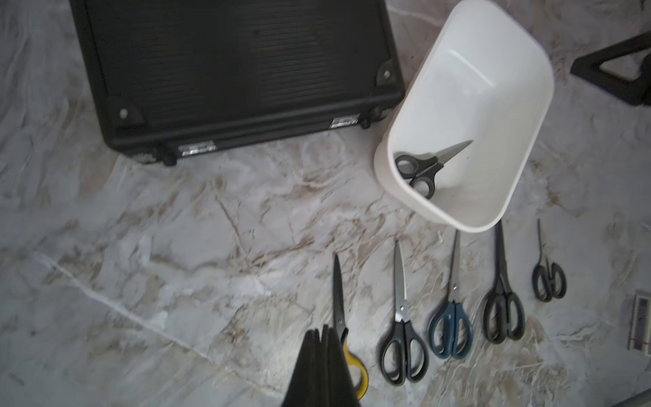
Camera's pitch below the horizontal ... 77°
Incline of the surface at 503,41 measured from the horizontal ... 85°
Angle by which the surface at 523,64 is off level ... 85°
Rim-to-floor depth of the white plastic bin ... 7 cm
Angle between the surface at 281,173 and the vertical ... 90°
